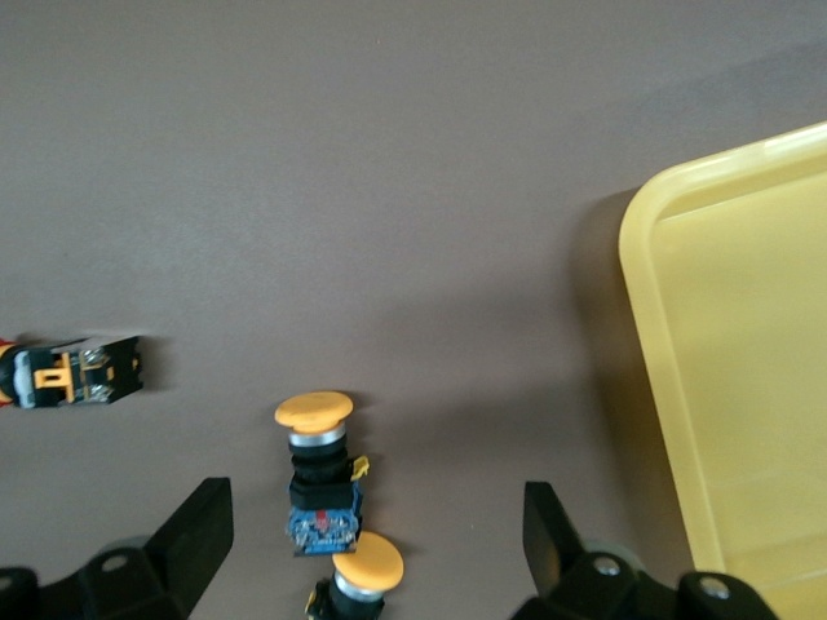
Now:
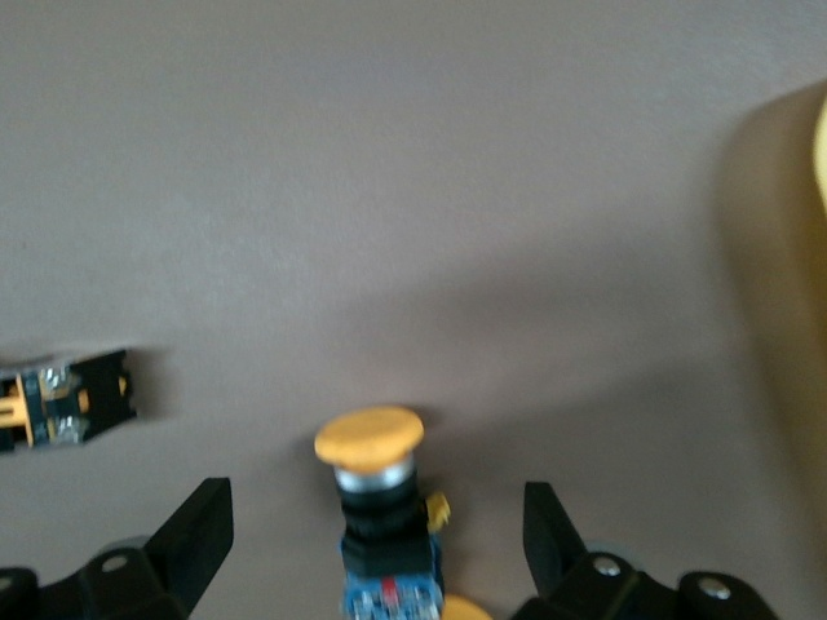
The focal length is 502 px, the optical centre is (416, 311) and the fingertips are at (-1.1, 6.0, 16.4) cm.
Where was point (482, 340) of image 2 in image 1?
[401, 349]
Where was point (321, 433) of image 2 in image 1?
[280, 406]
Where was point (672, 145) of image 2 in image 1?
[543, 219]
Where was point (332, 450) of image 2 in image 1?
[287, 418]
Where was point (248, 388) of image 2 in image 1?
[229, 370]
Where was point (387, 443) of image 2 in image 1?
[326, 415]
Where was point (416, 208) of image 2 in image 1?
[360, 251]
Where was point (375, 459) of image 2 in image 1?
[317, 426]
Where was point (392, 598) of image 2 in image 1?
[323, 525]
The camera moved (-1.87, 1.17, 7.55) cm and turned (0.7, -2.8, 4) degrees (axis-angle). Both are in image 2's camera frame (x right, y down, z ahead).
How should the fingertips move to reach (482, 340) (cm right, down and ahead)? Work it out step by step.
In image 1: (401, 349)
Lens distortion: small
Corrected for the turn = (401, 349) rotated by (-0.7, 2.8, -4) degrees = (428, 355)
Disparity in x = 428 − 482 = -54 px
Pixels from centre = 428 − 416 = 12 px
Depth = (focal length × move right − pixels from centre × move ahead) / disparity = (502 × (-1.87) − 12 × 7.55) / (-54) = (-938.74 − 90.6) / (-54) = -1029.34 / (-54) = 19.1 cm
Right of the camera = (x − centre x) × depth / focal length = (482 − 416) × 19.1 / 502 = 2.5 cm
Down from the camera = (y − centre y) × depth / focal length = (340 − 311) × 19.1 / 502 = 1.1 cm
Offset = (right, down, depth) − fingertips = (2.5, 1.1, 19.1) − (-1.1, 6.0, 16.4) = (3.6, -4.9, 2.7) cm
Between the fingers? no
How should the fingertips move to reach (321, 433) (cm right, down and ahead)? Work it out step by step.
In image 1: (280, 406)
Lens distortion: small
Corrected for the turn = (280, 406) rotated by (-0.7, 2.8, -4) degrees = (313, 420)
Disparity in y = 420 − 433 = -13 px
Pixels from centre = 420 − 311 = 109 px
Depth = (focal length × move down − pixels from centre × move ahead) / disparity = (502 × 1.17 − 109 × 7.55) / (-13) = (587.34 − 822.95) / (-13) = -235.61 / (-13) = 18.1 cm
Right of the camera = (x − centre x) × depth / focal length = (321 − 416) × 18.1 / 502 = -3.4 cm
Down from the camera = (y − centre y) × depth / focal length = (433 − 311) × 18.1 / 502 = 4.4 cm
Offset = (right, down, depth) − fingertips = (-3.4, 4.4, 18.1) − (-1.1, 6.0, 16.4) = (-2.3, -1.6, 1.7) cm
Between the fingers? no
